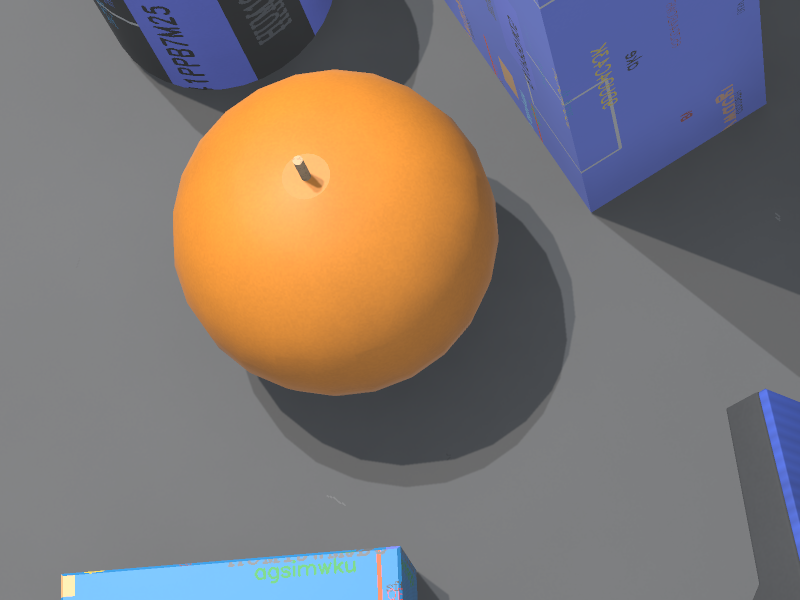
pixel <734, 221> range from camera ... 687 millimetres.
viewer distance to pixel <519, 96> ... 693 millimetres.
estimated depth of pixel <691, 196> ... 692 millimetres.
depth reading for pixel <483, 66> ... 715 millimetres.
pixel <51, 470> camera distance ... 695 millimetres.
distance camera to pixel <498, 55> ... 685 millimetres.
depth of pixel <319, 39> ... 726 millimetres.
estimated 3D distance, pixel <519, 96> to pixel <51, 470> ... 163 millimetres.
